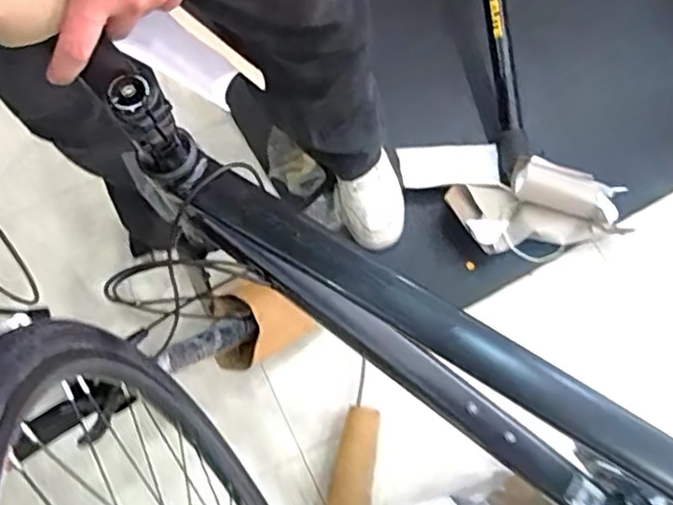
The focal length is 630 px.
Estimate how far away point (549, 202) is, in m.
0.985
